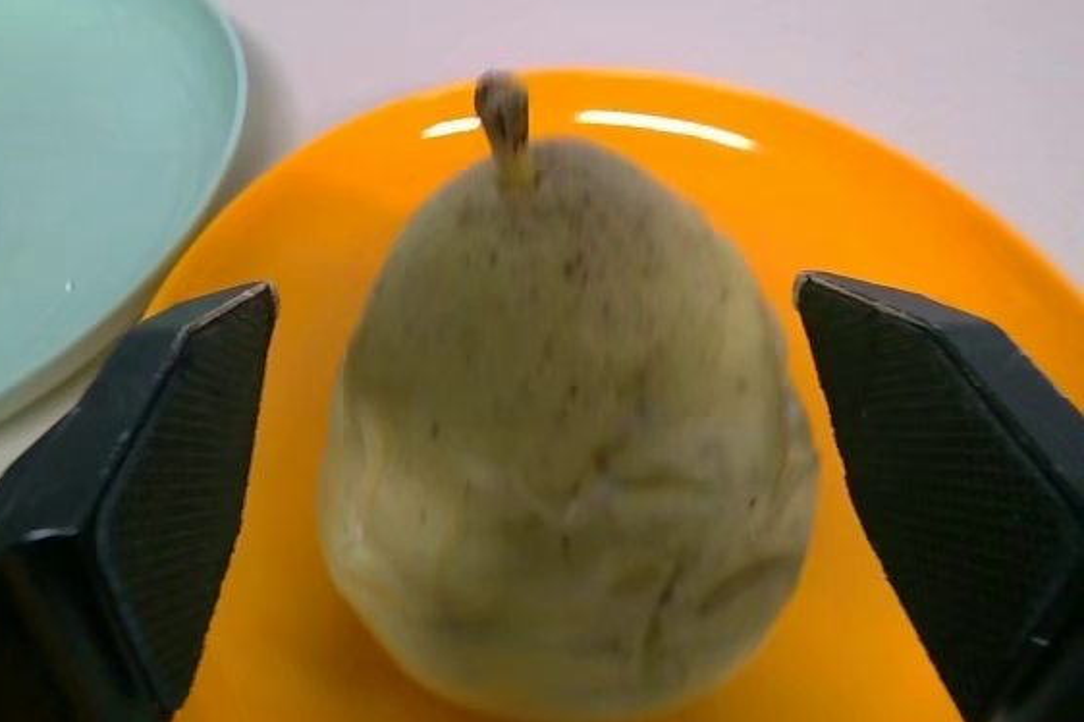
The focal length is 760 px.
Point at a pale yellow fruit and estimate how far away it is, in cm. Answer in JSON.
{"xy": [575, 416], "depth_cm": 8.5}
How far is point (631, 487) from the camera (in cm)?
8.5
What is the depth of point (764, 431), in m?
0.093
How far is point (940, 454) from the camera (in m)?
0.072
